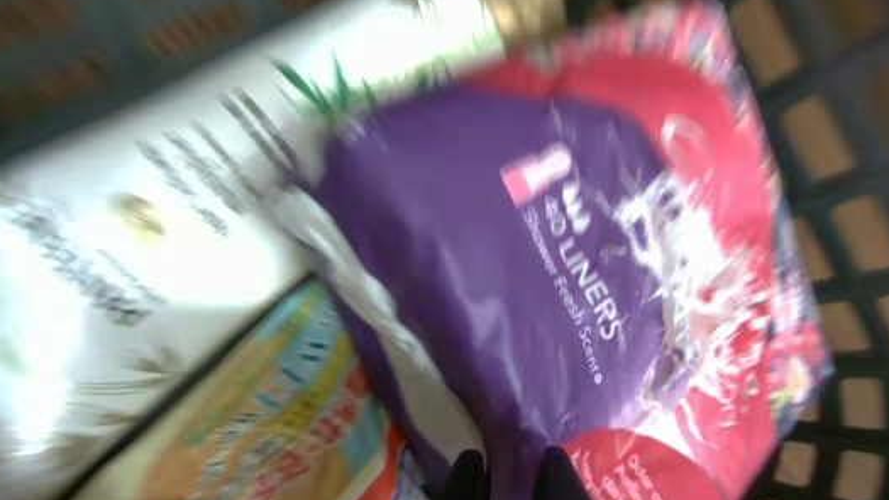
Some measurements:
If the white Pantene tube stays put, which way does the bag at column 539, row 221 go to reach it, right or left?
left
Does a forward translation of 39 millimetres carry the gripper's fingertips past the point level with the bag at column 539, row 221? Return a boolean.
true
